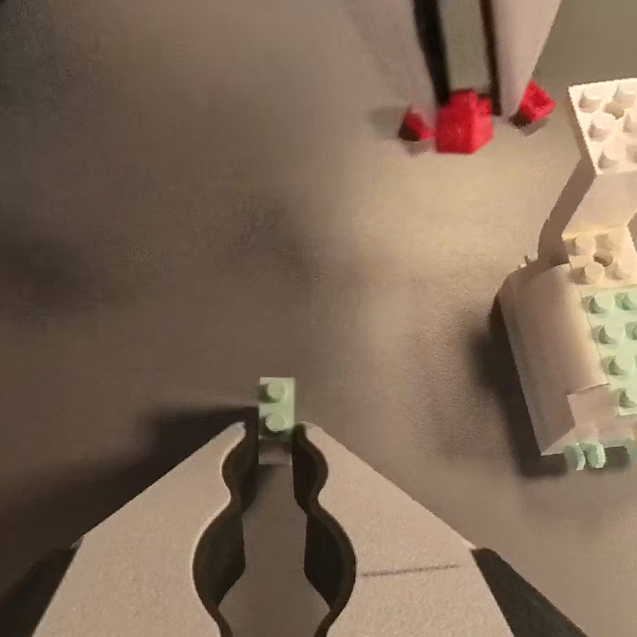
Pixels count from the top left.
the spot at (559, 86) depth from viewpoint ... 9.1 inches
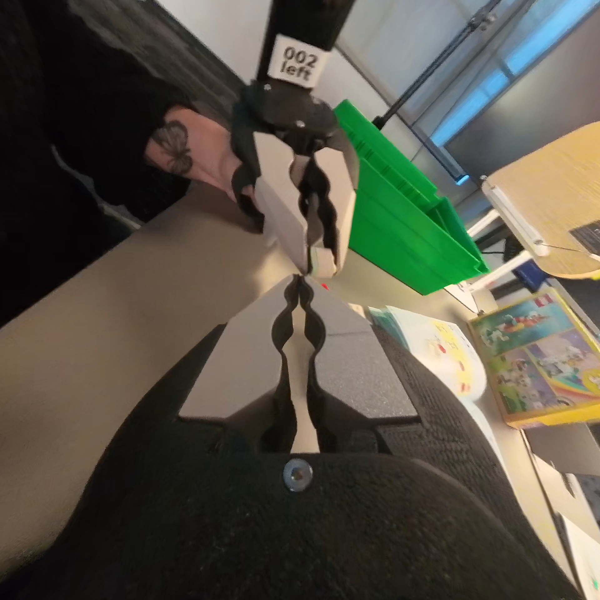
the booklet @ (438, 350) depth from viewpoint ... 11.9 inches
